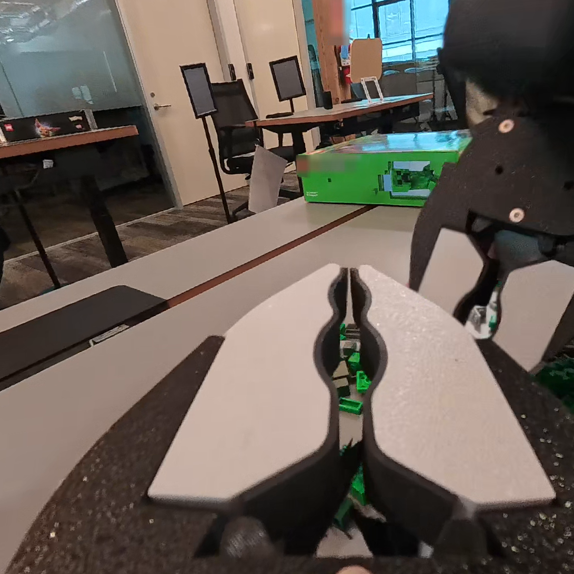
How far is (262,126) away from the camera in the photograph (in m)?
2.798

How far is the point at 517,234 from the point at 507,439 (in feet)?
0.487

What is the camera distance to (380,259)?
0.436 meters

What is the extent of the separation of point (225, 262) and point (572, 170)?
0.393m

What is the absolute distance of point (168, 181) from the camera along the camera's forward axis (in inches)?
166.89

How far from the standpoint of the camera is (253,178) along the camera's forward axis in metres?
2.914

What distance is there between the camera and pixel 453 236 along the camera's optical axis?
0.193 meters

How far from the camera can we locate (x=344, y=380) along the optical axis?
0.252 meters

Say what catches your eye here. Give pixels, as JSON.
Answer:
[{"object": "green set box", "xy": [370, 172]}]

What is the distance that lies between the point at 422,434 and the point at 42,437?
0.272m

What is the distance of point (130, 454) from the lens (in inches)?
2.91

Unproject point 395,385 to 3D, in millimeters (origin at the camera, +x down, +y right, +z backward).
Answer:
(20, 22, -81)

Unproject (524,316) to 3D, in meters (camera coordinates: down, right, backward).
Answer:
(0.012, 0.103, -0.167)

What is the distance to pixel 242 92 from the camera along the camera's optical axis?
3547 millimetres
